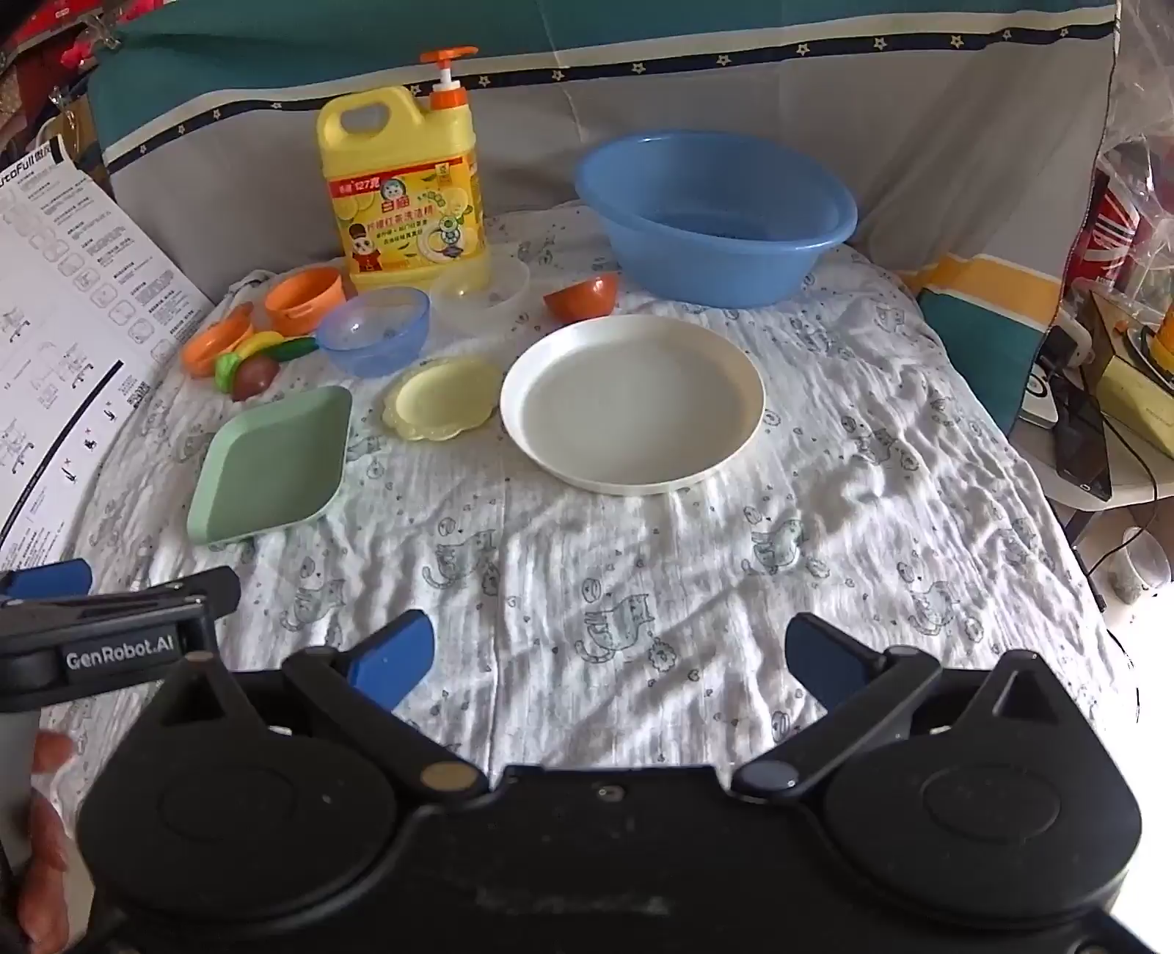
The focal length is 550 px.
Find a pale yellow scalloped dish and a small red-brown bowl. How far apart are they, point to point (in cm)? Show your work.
Pale yellow scalloped dish: pixel (442, 398), depth ≈ 41.1 cm
Small red-brown bowl: pixel (588, 299), depth ≈ 43.7 cm
Gap in the image plane ≈ 14.3 cm
Depth gap = 43.7 − 41.1 = 2.6 cm
Distance = √(gap in the image plane² + depth gap²) = √(14.3² + 2.6²) = 14.5 cm
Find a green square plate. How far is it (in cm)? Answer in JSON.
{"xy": [271, 472], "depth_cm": 36.2}
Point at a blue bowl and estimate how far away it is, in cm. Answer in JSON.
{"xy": [723, 220], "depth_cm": 58.1}
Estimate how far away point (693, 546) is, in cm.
31.4
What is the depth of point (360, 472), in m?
0.36
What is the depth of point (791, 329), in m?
0.46
